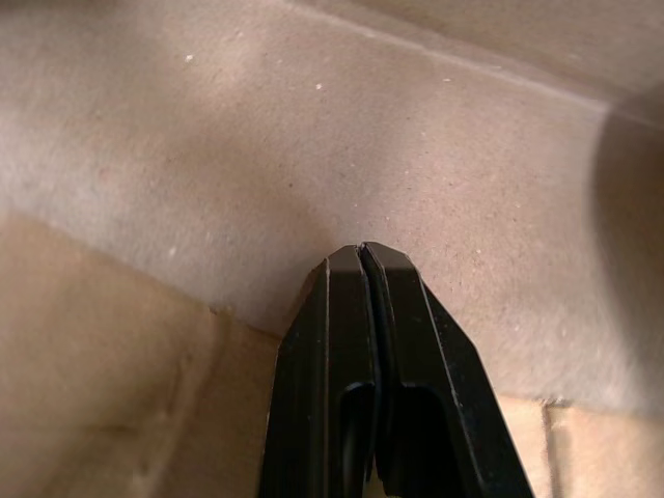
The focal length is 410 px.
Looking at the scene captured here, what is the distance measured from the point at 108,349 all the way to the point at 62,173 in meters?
0.045

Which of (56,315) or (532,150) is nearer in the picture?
(56,315)

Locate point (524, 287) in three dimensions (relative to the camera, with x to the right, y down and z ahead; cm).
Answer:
(5.1, 1.0, 10.4)

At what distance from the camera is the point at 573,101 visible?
0.401 feet

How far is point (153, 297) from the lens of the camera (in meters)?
0.089

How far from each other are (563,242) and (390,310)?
7.0 centimetres

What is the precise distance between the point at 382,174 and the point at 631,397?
0.267 ft

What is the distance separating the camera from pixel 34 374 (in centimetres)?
8.0

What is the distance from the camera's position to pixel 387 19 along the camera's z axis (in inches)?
4.92

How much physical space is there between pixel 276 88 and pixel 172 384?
81mm

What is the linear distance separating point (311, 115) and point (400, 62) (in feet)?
0.117

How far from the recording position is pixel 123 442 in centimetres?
7.6

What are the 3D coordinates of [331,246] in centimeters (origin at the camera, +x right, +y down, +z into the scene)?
(0.1, 0.0, 10.0)

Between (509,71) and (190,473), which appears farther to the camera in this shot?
(509,71)

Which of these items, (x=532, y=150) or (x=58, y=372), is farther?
(x=532, y=150)

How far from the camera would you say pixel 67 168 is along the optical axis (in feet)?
0.320

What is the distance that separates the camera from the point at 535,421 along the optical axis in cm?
9.2

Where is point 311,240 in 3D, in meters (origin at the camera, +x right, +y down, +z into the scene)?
(-0.003, -0.002, 0.099)

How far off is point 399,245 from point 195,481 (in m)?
0.067

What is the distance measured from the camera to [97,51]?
0.111 meters

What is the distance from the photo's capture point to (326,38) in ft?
0.404
